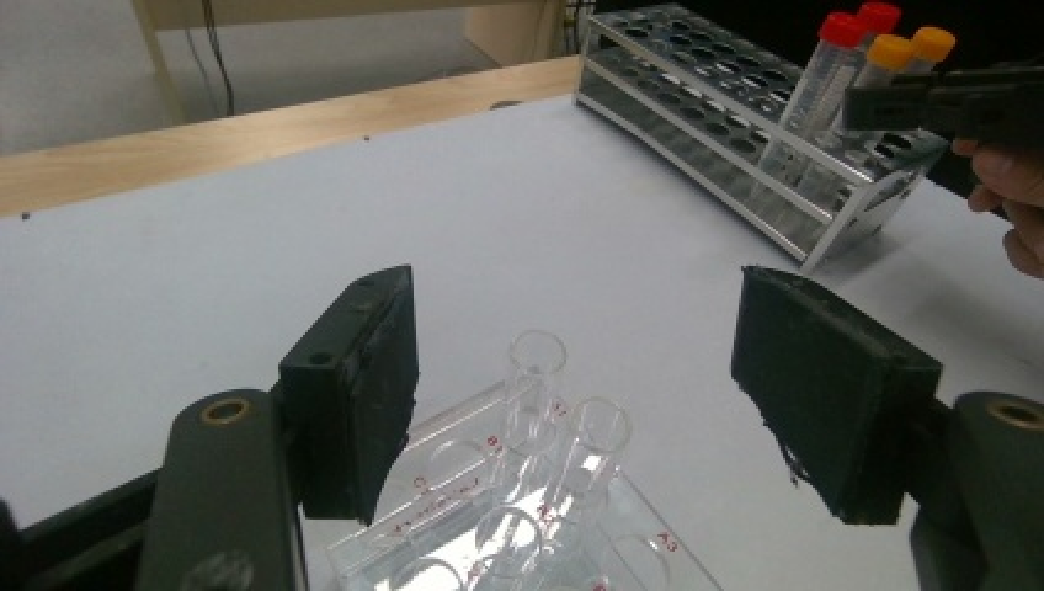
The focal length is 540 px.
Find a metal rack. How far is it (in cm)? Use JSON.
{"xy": [720, 121], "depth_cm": 37.9}
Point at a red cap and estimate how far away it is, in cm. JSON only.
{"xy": [843, 30], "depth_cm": 28.2}
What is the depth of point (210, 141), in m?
0.397
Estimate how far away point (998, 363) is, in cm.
30.7
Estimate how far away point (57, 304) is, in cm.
25.5
